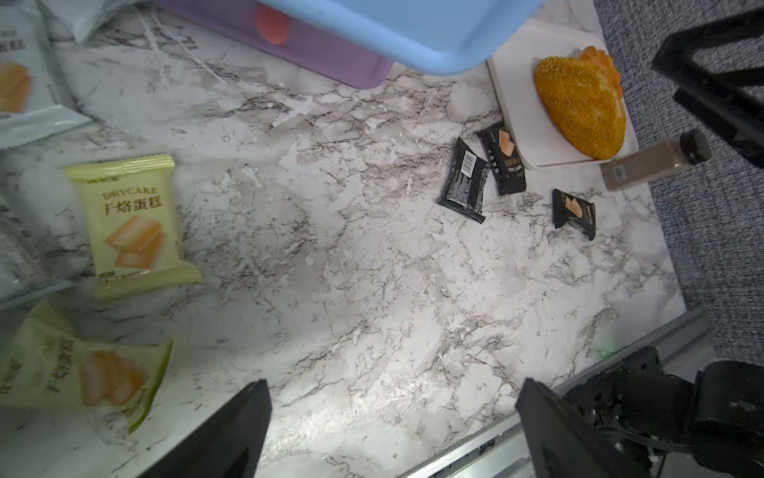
To measure how far the black packet located at 574,210 is from the gripper, holding the tape's zero end at the black packet located at 574,210, which way would the tape run as seen from the camera, left or right? -> left
Would the claim 'the flatter yellow-green packet located at 125,193 sits to the left of the black packet located at 574,210 from the camera's view' be a mistake? -> no
Suppose a depth sensor's output is colored so far things are bright and near things are dark. Which of the black packet located at 574,210 or the flatter yellow-green packet located at 125,193 shows up brighter? -> the black packet
Which image direction, left or right, takes a centred tool toward the flatter yellow-green packet located at 125,193? -> left
